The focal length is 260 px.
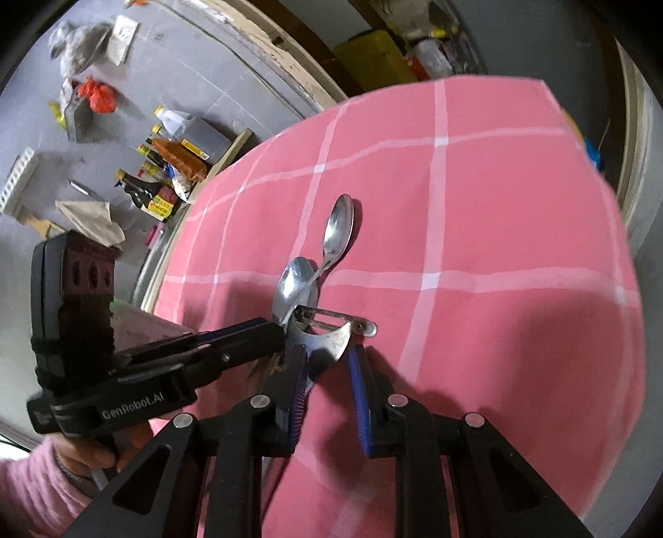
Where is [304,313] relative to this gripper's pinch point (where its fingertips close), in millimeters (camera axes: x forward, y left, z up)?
(22, 15, 22)

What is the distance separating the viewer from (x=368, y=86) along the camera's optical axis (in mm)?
994

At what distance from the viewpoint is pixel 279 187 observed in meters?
0.219

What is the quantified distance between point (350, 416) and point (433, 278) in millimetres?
74

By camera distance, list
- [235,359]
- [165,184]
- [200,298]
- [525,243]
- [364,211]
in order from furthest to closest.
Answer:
[165,184], [200,298], [364,211], [235,359], [525,243]

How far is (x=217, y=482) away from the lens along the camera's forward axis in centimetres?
4.3

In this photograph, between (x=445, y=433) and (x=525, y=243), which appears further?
(x=525, y=243)

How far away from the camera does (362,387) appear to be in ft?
0.283

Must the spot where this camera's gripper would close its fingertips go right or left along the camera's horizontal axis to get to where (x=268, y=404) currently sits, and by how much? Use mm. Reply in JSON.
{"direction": "left", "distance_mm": 20}

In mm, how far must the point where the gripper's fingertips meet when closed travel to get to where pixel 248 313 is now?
87

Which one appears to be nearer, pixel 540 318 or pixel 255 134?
pixel 540 318

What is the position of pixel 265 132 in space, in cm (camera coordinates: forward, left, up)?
(55.1, 16.0, 40.2)

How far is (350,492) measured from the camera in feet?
0.281

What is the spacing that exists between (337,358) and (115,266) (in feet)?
3.290

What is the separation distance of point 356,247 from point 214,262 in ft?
0.564

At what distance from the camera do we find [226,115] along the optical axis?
507mm

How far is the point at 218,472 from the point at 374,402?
54 mm

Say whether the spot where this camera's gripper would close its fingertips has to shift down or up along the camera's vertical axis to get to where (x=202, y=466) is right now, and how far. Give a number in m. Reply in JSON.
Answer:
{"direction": "down", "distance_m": 0.019}

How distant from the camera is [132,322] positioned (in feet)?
0.601

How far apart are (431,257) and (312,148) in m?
0.165

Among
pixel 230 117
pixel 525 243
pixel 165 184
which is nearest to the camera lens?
pixel 525 243

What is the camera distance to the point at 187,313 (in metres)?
0.266

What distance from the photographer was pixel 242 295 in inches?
7.89

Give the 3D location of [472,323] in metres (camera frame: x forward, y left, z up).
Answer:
(0.091, -0.059, -0.014)

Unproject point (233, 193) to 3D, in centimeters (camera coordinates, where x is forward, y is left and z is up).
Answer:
(26.8, 10.9, 11.1)

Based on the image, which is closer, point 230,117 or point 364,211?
point 364,211

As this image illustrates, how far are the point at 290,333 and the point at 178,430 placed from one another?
9.3 centimetres
